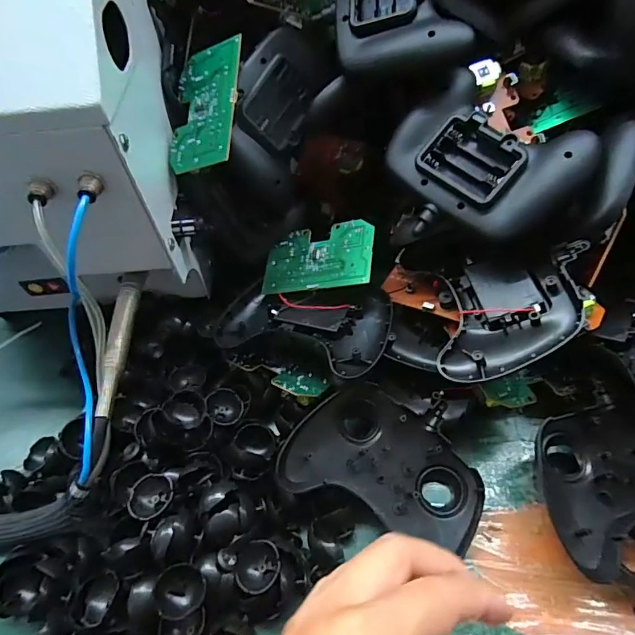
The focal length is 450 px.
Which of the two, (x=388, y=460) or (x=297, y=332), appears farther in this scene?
(x=297, y=332)

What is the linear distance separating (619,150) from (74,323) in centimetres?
38.3

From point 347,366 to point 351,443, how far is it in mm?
51

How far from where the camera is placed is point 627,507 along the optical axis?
27.4 centimetres

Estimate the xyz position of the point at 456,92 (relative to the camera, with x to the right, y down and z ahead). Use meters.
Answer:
(0.095, -0.153, 0.309)

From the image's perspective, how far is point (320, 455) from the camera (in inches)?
11.63

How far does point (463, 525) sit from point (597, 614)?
8.3 centimetres

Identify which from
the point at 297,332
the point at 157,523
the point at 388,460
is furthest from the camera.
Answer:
the point at 297,332

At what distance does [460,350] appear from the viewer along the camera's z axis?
0.293m

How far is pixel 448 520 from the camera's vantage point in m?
0.286

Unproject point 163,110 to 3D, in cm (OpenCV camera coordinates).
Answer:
(-10.9, -14.6, 31.8)

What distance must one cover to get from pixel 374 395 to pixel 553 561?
5.82 inches

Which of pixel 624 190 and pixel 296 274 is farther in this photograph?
pixel 296 274

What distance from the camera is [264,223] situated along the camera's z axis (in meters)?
0.374

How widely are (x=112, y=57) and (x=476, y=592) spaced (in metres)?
0.307

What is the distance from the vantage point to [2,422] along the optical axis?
1.210ft

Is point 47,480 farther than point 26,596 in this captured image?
Yes

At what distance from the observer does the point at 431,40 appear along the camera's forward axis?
280mm

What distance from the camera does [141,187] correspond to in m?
0.272

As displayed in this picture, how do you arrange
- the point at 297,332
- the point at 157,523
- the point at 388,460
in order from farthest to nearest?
the point at 297,332 → the point at 388,460 → the point at 157,523

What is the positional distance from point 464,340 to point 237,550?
191 millimetres

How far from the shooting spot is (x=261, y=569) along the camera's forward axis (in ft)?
0.870

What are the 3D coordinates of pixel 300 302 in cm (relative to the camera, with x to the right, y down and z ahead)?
(-1.3, -1.1, 34.3)
